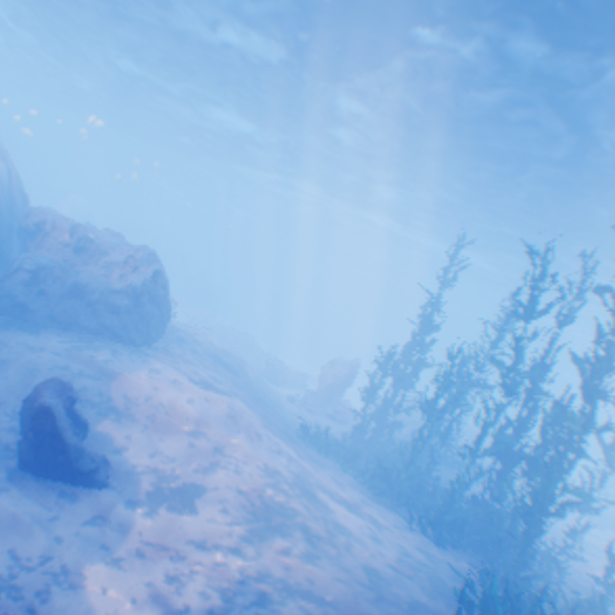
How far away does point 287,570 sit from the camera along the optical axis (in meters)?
10.8

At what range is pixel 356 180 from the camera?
4174 centimetres

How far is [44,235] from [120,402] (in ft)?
25.1

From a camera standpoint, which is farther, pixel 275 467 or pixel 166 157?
pixel 166 157

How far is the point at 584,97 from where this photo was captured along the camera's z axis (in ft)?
71.1

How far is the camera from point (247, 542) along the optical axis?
11.1 m

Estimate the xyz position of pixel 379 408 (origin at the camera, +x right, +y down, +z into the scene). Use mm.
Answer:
(2151, 3352, 22984)

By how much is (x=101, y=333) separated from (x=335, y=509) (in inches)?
315

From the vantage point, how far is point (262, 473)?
13511 millimetres

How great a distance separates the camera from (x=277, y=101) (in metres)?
32.3

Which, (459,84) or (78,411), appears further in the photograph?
(459,84)

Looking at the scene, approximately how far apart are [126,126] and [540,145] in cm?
3587

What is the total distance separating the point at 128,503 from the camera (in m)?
11.4

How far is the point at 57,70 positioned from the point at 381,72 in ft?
89.1

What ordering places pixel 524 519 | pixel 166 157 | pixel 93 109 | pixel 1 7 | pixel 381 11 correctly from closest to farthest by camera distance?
pixel 524 519
pixel 381 11
pixel 1 7
pixel 93 109
pixel 166 157

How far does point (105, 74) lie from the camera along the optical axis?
1537 inches

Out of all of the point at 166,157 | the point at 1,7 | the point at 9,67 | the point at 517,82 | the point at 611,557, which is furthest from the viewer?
the point at 166,157

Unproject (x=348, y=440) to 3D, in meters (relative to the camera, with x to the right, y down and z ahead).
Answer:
(1.10, 4.27, 22.13)

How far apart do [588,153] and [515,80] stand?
5.14 meters

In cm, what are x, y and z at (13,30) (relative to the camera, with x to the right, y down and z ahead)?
(-1738, -1639, 3701)

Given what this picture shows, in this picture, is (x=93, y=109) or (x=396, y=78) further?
(x=93, y=109)

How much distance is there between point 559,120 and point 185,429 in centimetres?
1676

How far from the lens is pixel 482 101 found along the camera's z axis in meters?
24.4
